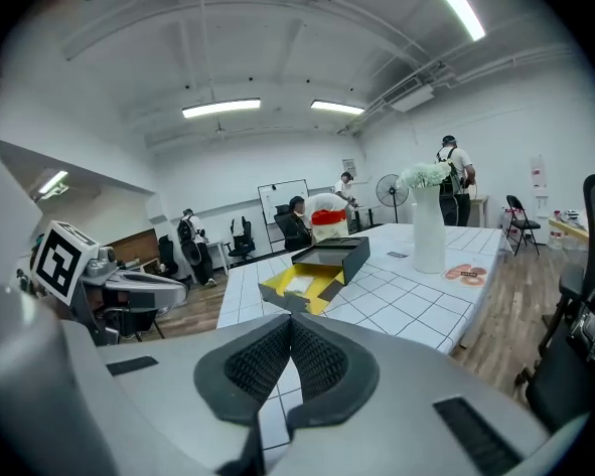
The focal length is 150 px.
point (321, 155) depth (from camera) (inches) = 153.9
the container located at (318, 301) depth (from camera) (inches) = 12.7
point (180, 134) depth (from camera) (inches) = 97.9
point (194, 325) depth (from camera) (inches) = 57.9
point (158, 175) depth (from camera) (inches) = 107.0
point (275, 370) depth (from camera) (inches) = 3.2
